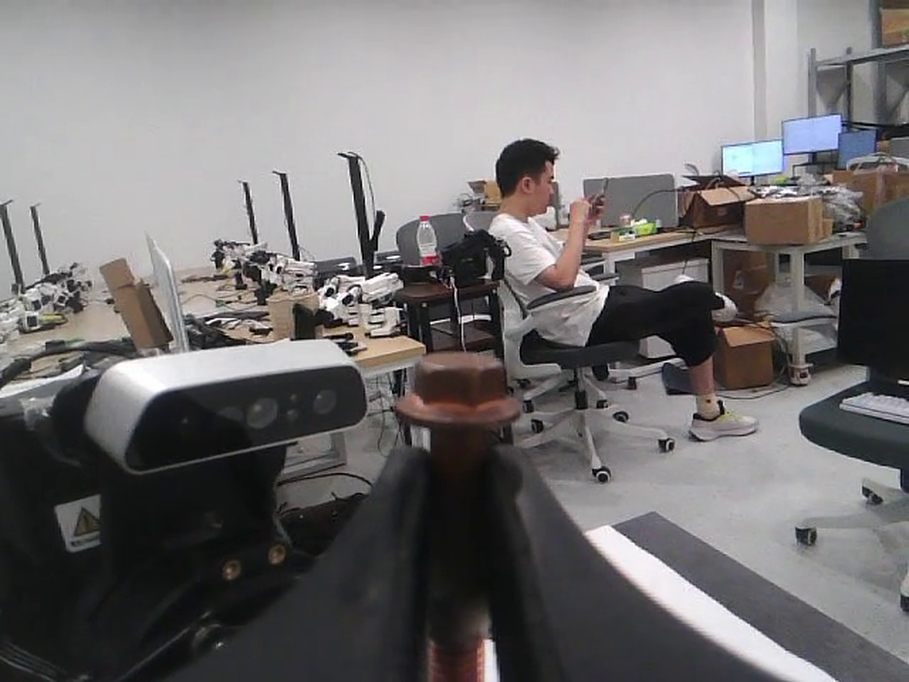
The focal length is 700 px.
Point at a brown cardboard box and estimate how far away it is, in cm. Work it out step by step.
Location: (743, 361)
Edge pixels: (744, 327), (744, 387)
Size in the image = 387 - 327 = 60 px
Actual size ~ 28.4 cm
Distance = focal length * actual size / size in the image = 700 * 28.4 / 60 = 331.3 cm
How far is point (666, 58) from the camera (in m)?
5.293
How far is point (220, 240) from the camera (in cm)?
416.3
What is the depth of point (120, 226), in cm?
411.8
